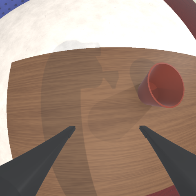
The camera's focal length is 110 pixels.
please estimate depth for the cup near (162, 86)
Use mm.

239

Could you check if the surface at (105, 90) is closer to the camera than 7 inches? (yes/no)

no

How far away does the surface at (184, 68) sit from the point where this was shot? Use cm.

27.4

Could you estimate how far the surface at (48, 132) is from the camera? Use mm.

245

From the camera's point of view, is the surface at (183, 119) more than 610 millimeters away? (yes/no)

no

